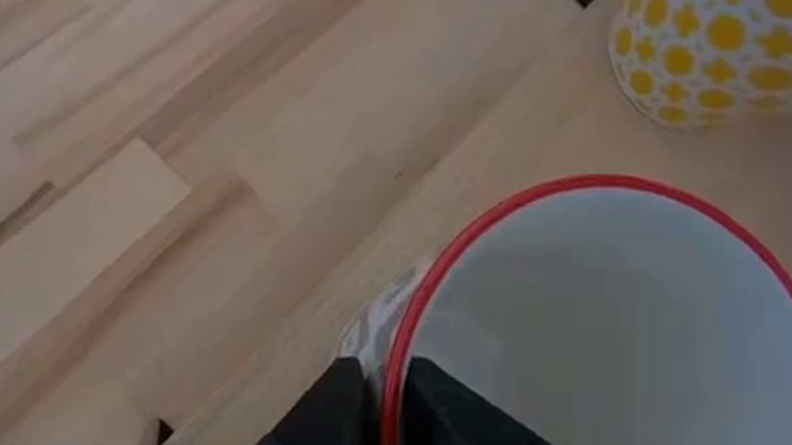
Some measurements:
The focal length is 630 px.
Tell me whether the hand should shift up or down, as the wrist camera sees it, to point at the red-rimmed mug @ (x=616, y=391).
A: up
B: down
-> B
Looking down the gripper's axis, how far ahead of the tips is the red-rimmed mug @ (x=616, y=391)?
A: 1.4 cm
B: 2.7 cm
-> B
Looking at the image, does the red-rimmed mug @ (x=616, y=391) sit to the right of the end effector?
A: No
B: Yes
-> B
